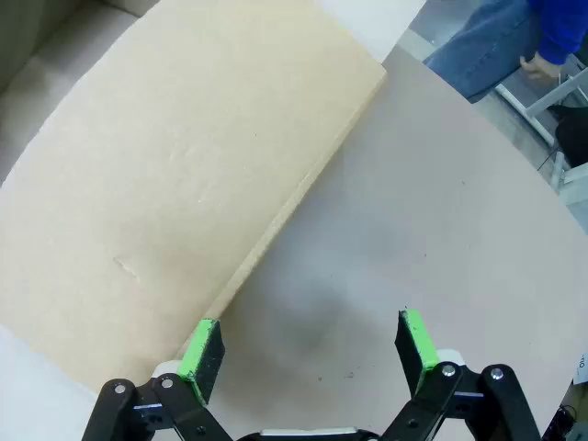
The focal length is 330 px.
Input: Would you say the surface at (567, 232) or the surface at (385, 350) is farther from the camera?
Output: the surface at (567, 232)
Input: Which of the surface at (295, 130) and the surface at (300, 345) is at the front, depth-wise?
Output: the surface at (295, 130)
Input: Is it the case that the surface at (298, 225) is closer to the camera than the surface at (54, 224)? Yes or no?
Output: no
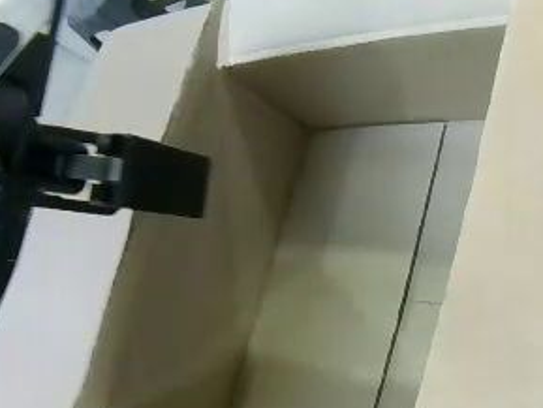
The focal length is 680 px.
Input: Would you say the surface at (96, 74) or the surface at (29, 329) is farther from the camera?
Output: the surface at (96, 74)
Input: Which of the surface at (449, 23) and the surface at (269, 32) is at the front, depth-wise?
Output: the surface at (449, 23)
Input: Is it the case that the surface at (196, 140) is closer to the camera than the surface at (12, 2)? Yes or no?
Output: no
